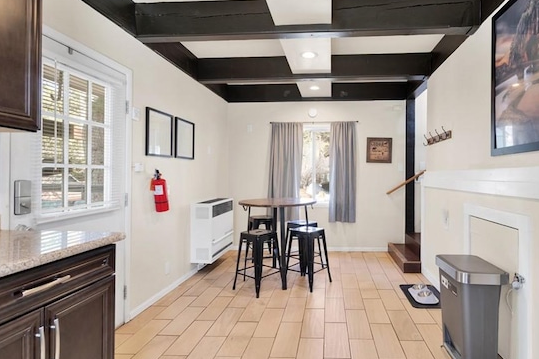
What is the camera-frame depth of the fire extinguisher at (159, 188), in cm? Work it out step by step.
Edges: (156, 168), (161, 212)
Real span parallel to the image plane: about 40.9 cm
Span in pixels = sqrt((161 - 156)^2 + (212 - 168)^2) = 44 px
Focal length: about 320 px
Distance from the camera = focal length * real span / span in pixels = 320 * 40.9 / 44 = 297.5 cm
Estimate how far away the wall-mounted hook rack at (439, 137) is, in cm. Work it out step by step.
Edges: (423, 141), (452, 132)
Real span parallel to the image plane: about 31.3 cm
Span in pixels = sqrt((452 - 423)^2 + (141 - 132)^2) = 30 px
Distance from the camera = focal length * real span / span in pixels = 320 * 31.3 / 30 = 333.9 cm
